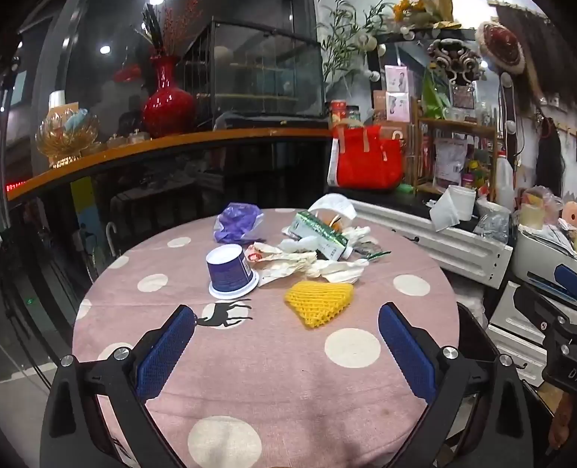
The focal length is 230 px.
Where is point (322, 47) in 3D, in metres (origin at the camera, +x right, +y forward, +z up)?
(0.207, 1.029, 1.130)

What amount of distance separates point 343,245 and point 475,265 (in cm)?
51.2

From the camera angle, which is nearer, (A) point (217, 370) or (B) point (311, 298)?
(A) point (217, 370)

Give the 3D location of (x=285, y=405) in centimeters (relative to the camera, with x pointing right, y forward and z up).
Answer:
(-0.2, 18.1, -17.1)

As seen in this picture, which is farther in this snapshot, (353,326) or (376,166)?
(376,166)

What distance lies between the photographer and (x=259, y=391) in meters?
0.198

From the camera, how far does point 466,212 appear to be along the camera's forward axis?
54.6cm

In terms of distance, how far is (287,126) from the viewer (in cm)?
85.3

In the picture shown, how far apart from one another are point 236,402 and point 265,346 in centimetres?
8.7

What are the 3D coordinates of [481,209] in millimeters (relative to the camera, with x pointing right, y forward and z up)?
(600, 518, 82)

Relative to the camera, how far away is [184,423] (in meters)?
0.150

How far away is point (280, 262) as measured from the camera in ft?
1.302

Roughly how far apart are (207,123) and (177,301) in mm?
666

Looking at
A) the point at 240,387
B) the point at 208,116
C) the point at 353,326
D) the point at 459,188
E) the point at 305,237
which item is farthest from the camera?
the point at 208,116

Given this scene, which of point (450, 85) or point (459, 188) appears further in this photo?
point (450, 85)

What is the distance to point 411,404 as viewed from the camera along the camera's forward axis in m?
0.161

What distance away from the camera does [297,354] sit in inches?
9.67

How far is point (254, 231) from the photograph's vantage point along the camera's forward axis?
1.620ft

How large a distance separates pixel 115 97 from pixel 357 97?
167.7cm

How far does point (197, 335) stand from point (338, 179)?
2.670 ft

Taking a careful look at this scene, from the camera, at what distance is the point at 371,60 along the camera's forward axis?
0.909m

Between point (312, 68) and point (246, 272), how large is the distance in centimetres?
111.4

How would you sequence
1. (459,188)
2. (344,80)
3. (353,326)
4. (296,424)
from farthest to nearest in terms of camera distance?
(344,80) > (459,188) > (353,326) > (296,424)
